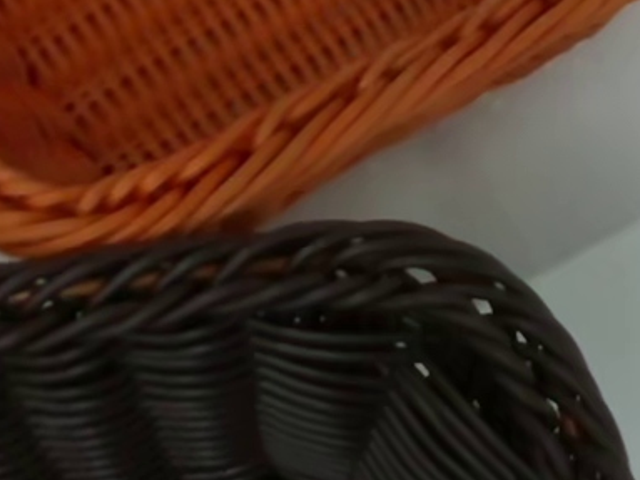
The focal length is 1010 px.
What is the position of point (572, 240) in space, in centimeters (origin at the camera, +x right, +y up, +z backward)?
(7.1, 0.0, -28.4)

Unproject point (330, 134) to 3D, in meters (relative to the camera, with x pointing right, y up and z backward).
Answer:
(0.002, 0.020, -0.194)

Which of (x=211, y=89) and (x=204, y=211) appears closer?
(x=204, y=211)

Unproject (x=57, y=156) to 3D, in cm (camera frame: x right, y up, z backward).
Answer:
(-6.8, 2.2, -26.6)

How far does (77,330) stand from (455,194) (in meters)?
0.137

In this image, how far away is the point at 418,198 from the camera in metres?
0.288

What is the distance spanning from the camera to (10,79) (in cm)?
28.0

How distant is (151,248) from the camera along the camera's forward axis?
183mm

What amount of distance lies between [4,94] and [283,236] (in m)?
0.119

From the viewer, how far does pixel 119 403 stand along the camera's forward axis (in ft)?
0.680

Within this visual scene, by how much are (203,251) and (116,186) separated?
2.0 centimetres

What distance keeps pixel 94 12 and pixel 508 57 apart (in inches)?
5.69

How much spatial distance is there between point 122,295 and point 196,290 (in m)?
0.013

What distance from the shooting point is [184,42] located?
0.982 ft

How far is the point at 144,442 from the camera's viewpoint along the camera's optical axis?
0.729ft

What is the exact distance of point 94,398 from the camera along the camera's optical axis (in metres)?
0.203

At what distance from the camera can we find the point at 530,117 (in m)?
0.300

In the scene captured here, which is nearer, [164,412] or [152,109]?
[164,412]

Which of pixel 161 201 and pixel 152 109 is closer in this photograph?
pixel 161 201

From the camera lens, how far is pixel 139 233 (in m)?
0.187

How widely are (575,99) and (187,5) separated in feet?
0.389
